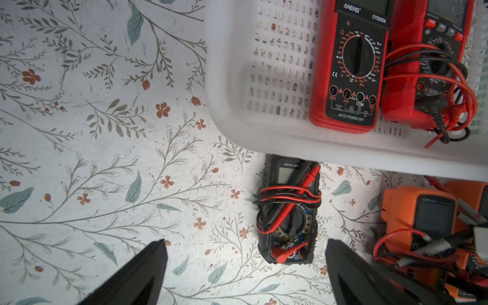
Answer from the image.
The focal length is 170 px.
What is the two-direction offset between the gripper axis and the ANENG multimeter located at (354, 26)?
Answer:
13.3 cm right and 12.2 cm up
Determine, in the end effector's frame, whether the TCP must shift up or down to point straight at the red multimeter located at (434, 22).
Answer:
Up
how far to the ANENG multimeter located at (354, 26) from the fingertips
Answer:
25.7 cm
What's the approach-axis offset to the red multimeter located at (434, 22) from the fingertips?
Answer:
18.0 cm
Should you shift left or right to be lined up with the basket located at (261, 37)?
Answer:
Right
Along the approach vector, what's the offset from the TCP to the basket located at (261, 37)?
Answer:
19.2 cm
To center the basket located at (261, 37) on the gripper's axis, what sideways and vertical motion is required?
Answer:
2.3 cm right and 11.2 cm up
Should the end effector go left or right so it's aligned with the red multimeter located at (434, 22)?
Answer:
Right
